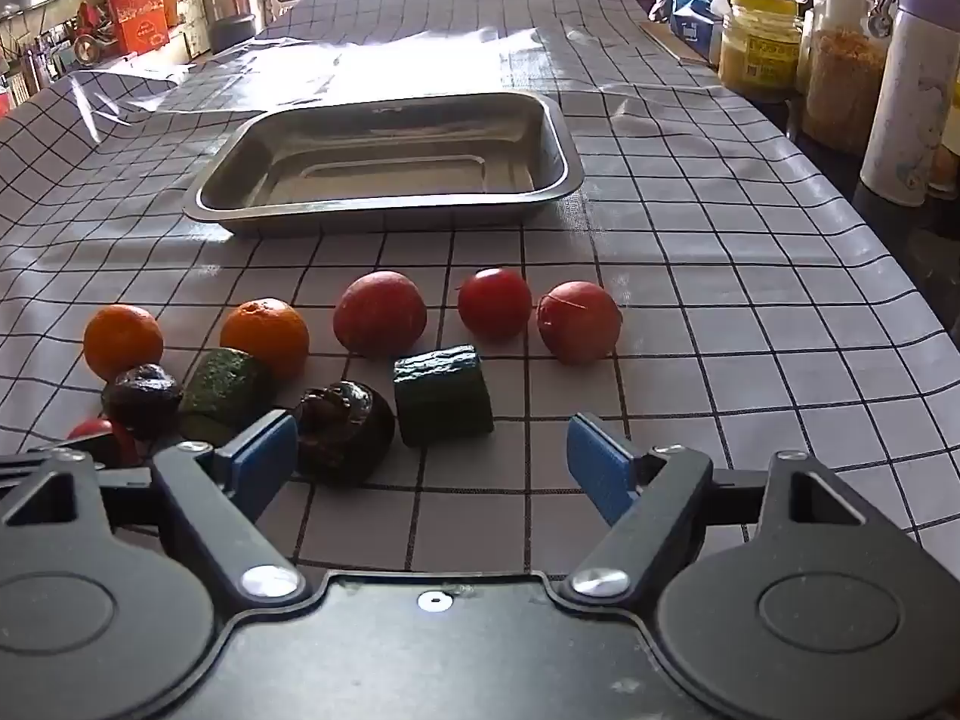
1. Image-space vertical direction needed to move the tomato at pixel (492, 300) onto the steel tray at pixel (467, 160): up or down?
up
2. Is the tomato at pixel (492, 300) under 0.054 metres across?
Yes
